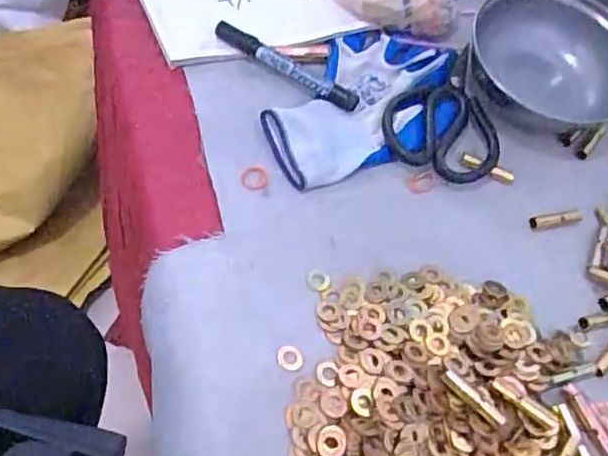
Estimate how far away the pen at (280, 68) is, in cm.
52.3
